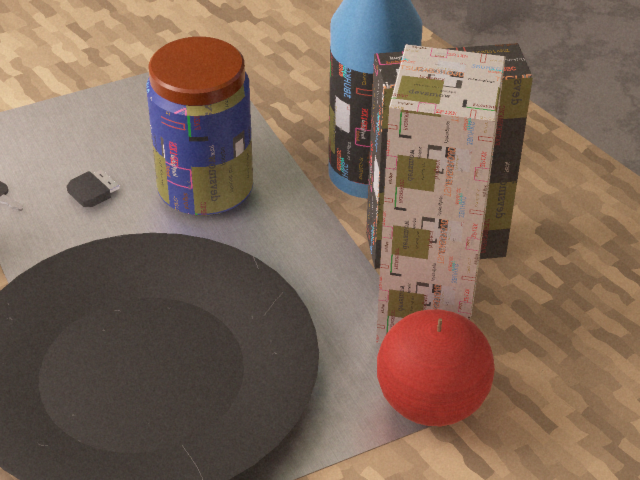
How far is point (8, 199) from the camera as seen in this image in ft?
3.331

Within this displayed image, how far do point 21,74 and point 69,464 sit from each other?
45.1cm

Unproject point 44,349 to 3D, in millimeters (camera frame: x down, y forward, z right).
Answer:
(77, 897, -194)

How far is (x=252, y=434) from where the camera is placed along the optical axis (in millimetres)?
832

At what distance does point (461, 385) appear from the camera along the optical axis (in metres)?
0.812

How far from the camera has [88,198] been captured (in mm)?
1007

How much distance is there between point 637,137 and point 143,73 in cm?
151.9

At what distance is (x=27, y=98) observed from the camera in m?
1.118

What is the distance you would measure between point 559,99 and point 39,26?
153.5 centimetres

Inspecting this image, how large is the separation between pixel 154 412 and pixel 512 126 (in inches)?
12.38

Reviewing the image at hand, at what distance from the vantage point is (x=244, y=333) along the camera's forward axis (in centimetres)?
90.8

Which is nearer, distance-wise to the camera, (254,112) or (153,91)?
(153,91)

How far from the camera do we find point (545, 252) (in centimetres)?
98.1

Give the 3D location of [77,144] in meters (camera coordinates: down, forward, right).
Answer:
(-0.080, 1.070, -0.203)

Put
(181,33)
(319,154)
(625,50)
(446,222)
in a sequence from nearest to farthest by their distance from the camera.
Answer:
(446,222) → (319,154) → (181,33) → (625,50)

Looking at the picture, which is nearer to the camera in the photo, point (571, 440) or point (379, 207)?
point (571, 440)

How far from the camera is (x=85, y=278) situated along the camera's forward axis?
93.8 centimetres
